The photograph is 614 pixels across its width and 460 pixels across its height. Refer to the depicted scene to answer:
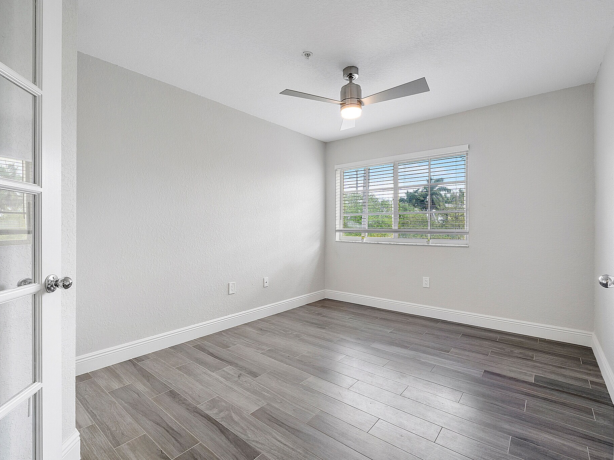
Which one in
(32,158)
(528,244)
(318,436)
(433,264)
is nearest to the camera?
(32,158)

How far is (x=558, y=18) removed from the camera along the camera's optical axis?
6.37 ft

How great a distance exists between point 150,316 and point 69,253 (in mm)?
1490

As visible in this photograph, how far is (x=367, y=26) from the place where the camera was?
2044 millimetres

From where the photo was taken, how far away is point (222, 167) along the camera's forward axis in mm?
3324

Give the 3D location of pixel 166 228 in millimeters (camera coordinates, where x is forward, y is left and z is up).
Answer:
(2848, 1271, 13)

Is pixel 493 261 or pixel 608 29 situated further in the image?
pixel 493 261

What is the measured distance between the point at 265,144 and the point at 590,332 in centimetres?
377

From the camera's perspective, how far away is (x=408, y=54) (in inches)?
92.5

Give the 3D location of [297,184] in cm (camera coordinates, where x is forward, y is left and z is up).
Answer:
(429, 13, 62)

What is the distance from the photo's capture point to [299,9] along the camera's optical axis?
190 cm

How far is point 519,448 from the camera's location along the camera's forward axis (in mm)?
1541

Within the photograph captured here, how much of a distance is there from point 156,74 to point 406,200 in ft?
9.88

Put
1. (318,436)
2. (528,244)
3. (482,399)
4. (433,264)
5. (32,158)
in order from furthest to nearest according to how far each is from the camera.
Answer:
1. (433,264)
2. (528,244)
3. (482,399)
4. (318,436)
5. (32,158)

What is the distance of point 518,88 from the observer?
115 inches

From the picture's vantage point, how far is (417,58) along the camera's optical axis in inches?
94.5

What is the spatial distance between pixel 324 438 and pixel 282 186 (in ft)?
9.72

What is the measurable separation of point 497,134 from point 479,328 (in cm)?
206

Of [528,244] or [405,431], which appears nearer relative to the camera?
[405,431]

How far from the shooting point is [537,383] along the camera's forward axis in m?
2.17

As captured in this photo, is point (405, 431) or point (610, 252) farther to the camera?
point (610, 252)

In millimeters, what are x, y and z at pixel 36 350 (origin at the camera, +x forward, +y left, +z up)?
(1089, 929, -416)

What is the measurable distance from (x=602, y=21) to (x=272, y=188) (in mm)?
3118
